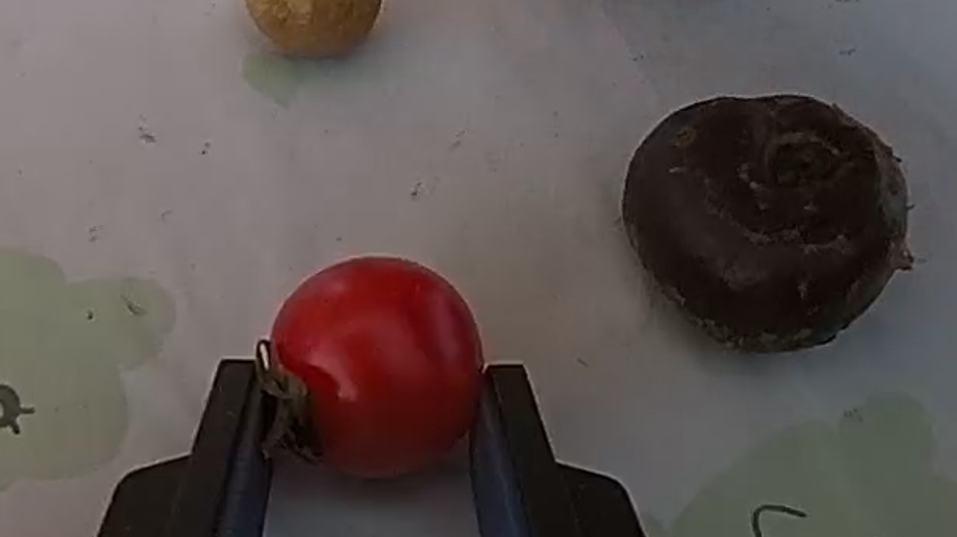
the red tomato located at (377, 342), width
Approximately 0.9 inches

